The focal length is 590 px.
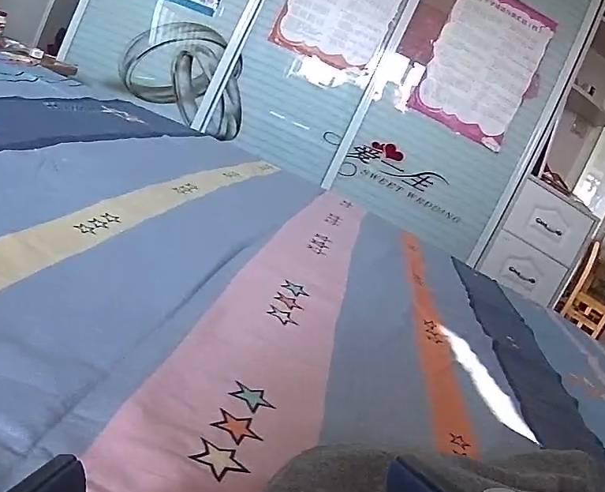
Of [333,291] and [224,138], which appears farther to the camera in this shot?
[224,138]

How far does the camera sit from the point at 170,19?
235.3cm

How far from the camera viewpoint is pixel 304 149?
96.89 inches

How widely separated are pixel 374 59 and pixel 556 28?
82.2cm

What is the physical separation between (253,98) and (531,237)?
52.16 inches

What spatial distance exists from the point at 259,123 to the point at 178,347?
2097 millimetres

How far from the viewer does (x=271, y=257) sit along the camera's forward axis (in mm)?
774

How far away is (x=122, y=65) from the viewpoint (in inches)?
94.68

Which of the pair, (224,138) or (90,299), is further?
(224,138)

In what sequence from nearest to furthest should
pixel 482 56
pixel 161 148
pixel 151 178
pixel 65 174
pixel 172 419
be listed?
1. pixel 172 419
2. pixel 65 174
3. pixel 151 178
4. pixel 161 148
5. pixel 482 56

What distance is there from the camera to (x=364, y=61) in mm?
2366

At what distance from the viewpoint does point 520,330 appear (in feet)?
3.74

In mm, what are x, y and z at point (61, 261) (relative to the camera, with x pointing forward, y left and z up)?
(484, 209, -10)

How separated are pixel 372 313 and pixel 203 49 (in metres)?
1.94

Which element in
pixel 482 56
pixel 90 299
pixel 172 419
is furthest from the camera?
pixel 482 56

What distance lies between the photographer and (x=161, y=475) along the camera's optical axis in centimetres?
29.4

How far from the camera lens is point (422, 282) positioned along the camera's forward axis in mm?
1092

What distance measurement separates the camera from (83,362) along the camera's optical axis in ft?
1.19

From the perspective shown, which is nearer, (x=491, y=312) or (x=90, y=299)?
(x=90, y=299)

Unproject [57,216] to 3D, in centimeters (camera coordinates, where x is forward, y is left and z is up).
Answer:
(57.6, 25.2, 3.5)

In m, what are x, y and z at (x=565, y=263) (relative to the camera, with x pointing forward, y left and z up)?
(2.465, -1.184, -0.048)

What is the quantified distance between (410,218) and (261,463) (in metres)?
2.21

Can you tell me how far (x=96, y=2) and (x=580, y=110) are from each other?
2361 mm
